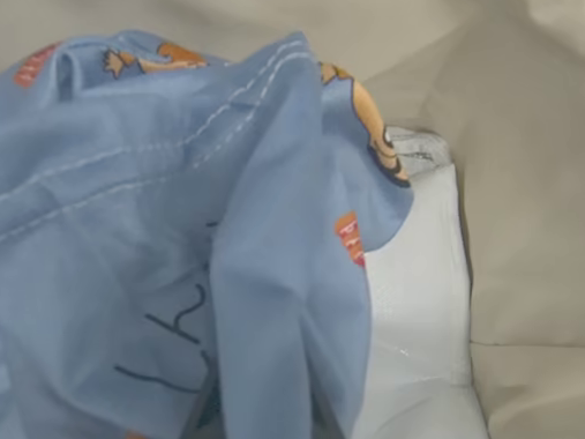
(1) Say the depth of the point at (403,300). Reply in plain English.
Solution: Approximately 263 mm.
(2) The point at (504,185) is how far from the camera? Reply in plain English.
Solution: Roughly 223 mm.
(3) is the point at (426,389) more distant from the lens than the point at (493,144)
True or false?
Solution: True
